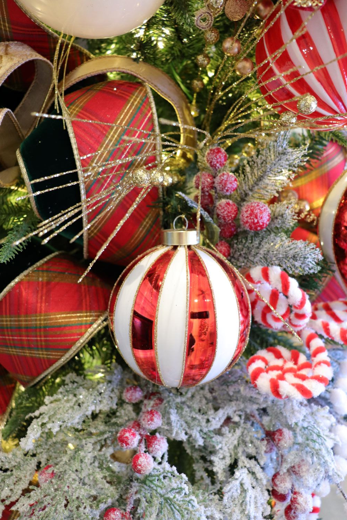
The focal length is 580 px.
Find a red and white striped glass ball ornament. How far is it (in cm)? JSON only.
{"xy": [180, 313], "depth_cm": 38.8}
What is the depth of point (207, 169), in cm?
45.8
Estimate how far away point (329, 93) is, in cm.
38.5
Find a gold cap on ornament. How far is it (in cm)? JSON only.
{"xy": [180, 235], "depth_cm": 41.1}
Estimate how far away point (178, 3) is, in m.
0.424
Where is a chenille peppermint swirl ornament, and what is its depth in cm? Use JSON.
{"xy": [292, 370], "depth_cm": 45.8}
